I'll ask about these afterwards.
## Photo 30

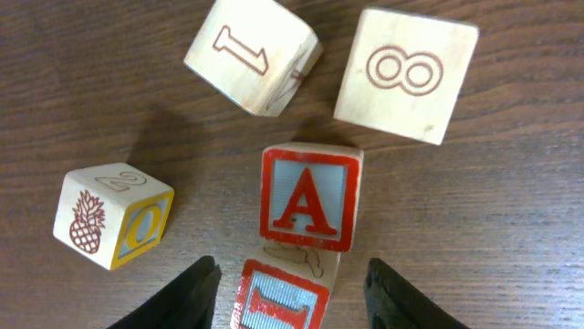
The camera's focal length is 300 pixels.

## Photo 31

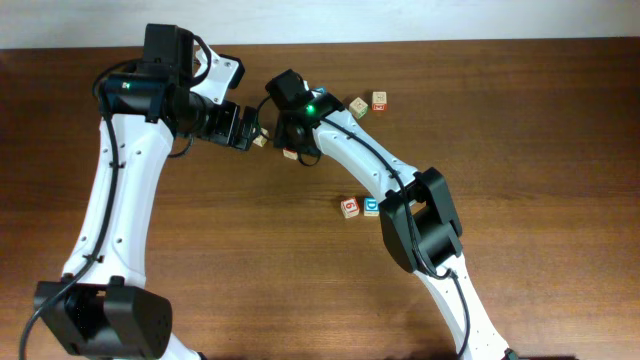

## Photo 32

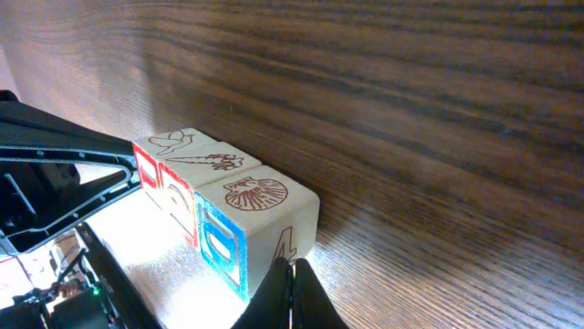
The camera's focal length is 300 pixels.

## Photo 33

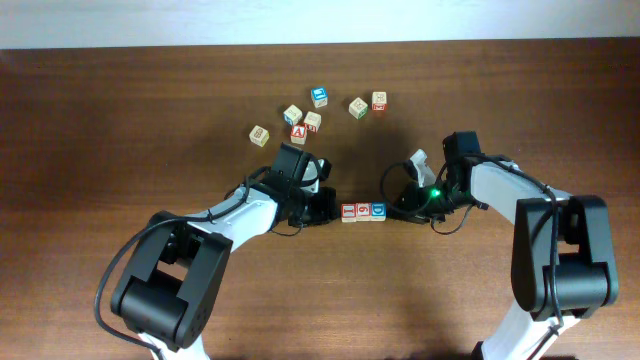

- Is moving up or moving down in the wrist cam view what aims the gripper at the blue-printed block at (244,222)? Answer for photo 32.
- up
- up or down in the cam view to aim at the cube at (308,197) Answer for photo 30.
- up
